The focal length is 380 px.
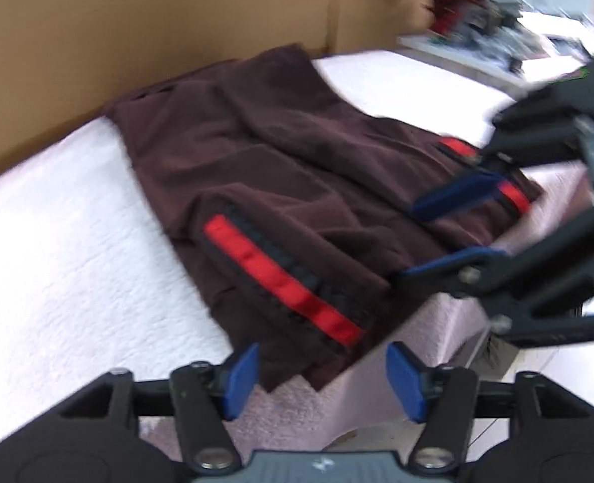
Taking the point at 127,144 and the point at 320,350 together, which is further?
the point at 127,144

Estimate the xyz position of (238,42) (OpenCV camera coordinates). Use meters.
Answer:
(-0.089, -0.289, 0.486)

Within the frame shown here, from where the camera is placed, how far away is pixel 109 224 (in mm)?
266

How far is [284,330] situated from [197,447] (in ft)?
0.34

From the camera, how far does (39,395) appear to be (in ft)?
0.53

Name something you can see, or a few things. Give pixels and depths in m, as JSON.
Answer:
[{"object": "dark brown garment", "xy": [265, 175], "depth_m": 0.254}]

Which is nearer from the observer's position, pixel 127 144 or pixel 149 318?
pixel 149 318

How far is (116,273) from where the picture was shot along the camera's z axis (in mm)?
227

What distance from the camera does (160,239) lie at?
24.7 centimetres

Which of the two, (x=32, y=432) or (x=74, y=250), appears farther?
(x=74, y=250)

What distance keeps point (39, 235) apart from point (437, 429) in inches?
12.78

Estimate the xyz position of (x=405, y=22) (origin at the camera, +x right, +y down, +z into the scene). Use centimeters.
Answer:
(20.3, -43.4, 62.4)

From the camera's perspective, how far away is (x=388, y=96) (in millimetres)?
415

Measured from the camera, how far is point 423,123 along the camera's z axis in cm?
35.8

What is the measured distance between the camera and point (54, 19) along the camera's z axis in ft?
1.07

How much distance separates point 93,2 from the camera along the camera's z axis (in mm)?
339

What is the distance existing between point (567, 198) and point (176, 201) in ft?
1.31

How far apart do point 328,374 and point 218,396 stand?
8.9 centimetres
